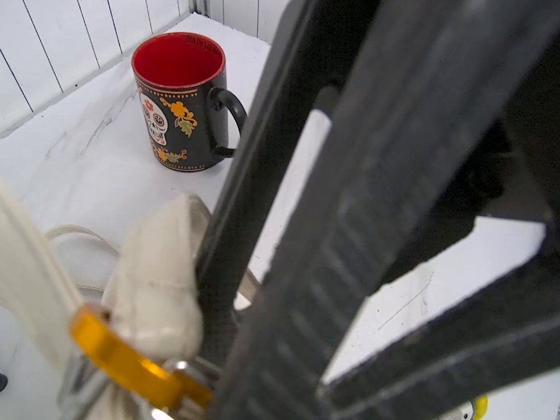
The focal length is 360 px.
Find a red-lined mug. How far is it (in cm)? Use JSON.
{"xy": [188, 100], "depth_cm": 37.7}
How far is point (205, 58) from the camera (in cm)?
42.0
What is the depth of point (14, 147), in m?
0.462
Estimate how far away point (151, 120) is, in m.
0.406
